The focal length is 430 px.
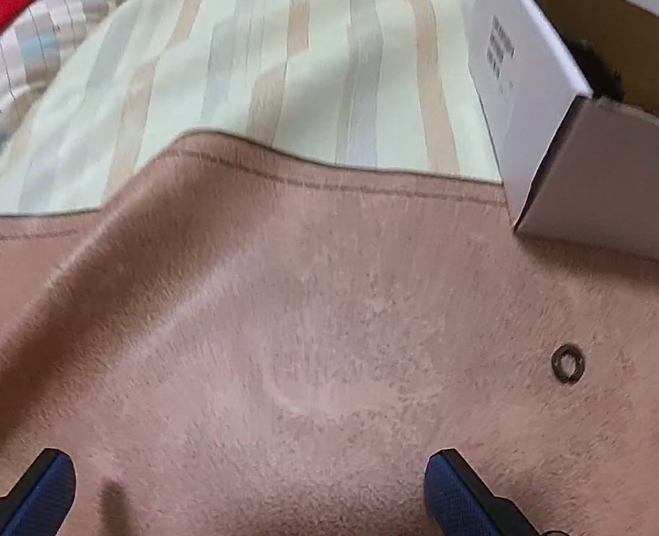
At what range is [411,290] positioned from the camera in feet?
0.47

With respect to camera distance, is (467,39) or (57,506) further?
(467,39)

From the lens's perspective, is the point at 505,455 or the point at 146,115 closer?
the point at 505,455

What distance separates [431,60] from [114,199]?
167 mm

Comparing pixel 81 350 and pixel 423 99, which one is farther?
pixel 423 99

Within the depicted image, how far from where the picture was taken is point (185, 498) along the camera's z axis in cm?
10.8

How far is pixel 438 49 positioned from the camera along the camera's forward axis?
0.20 m

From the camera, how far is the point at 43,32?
0.23m

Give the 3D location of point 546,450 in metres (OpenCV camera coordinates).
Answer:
(0.073, 0.054, 0.116)

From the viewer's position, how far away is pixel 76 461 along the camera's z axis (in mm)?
110

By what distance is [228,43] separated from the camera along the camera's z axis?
0.698ft

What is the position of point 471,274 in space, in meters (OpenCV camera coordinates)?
(0.051, 0.001, 0.146)

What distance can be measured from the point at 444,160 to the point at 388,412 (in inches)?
4.17

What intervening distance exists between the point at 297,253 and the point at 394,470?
0.08 meters

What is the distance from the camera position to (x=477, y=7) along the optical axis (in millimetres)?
176

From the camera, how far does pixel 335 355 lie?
13.2cm

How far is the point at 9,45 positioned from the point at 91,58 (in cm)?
7.2

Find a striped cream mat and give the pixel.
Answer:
(264, 63)
